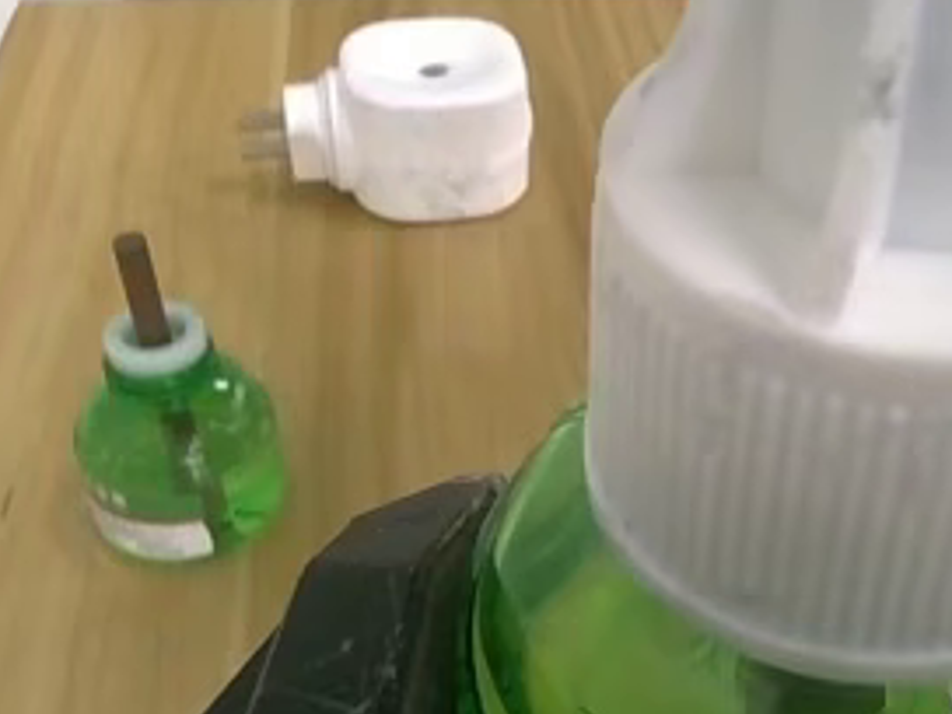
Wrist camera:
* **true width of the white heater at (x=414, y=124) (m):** 0.06
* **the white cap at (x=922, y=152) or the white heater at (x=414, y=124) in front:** white cap
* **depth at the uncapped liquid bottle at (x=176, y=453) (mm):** 280
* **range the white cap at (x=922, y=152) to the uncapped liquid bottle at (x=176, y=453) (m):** 0.25
